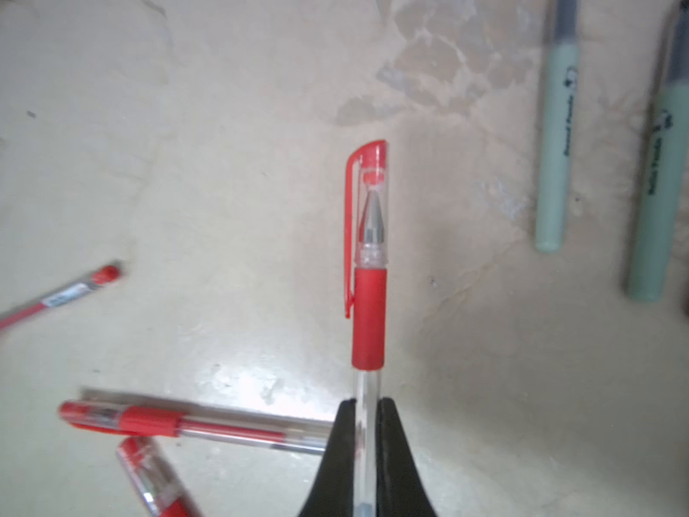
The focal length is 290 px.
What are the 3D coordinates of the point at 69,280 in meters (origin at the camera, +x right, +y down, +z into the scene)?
(-0.150, 0.011, 0.172)

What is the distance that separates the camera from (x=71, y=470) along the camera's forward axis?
0.549ft

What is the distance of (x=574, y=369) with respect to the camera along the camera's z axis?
0.385ft

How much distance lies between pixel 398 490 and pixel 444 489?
0.291 feet

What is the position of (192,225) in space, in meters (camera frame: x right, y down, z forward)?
(-0.078, -0.016, 0.158)

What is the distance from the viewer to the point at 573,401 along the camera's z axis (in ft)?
0.383

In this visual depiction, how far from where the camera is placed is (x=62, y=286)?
0.568 feet

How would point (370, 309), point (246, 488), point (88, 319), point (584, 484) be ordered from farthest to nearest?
point (88, 319)
point (246, 488)
point (584, 484)
point (370, 309)

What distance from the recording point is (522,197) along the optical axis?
0.124m

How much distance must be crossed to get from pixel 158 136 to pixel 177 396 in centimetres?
12.9

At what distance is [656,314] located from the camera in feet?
0.366

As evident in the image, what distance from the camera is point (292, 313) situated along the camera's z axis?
0.475ft

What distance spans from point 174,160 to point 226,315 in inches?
3.25

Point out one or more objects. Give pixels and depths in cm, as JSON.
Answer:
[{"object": "red gel pen", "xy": [367, 322], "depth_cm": 8.9}]

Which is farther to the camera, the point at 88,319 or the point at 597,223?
the point at 88,319

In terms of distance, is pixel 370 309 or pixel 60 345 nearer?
pixel 370 309

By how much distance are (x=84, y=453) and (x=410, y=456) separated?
0.188 metres

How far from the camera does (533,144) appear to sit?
12.4 centimetres
